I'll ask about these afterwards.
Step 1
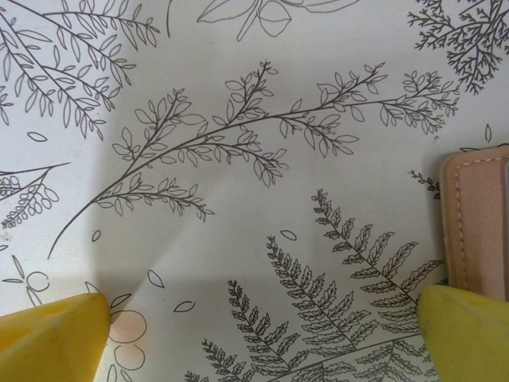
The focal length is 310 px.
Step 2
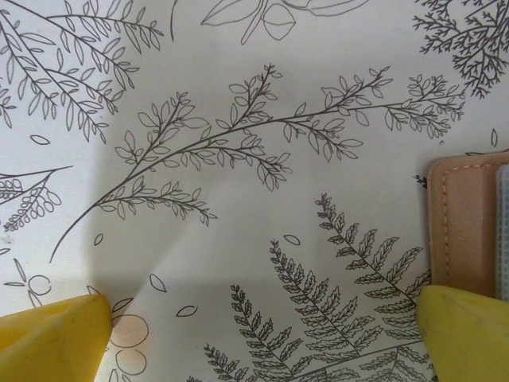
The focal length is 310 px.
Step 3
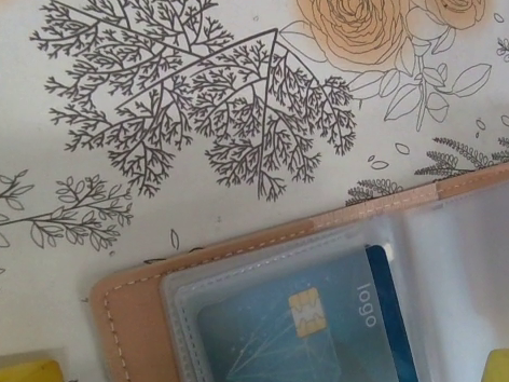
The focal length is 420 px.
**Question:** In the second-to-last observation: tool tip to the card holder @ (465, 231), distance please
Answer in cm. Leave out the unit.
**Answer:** 6.2

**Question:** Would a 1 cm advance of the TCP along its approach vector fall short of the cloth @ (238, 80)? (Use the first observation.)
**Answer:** Yes

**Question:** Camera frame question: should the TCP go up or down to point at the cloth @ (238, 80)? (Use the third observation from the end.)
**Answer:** up

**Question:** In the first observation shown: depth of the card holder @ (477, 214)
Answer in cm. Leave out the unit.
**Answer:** 8.6

